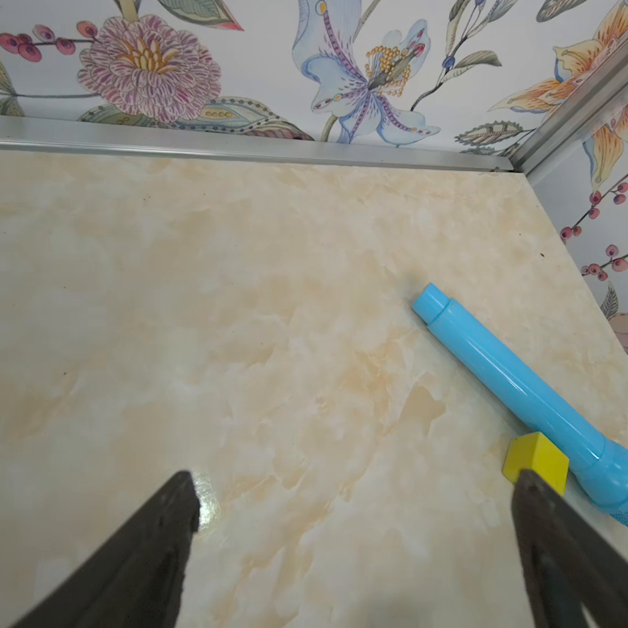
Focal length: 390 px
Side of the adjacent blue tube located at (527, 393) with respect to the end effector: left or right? I'm going with right.
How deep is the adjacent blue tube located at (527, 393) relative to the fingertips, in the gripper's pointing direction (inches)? I'd say 6.2 in.
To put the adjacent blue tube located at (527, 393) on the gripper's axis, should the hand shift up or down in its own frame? It's down.
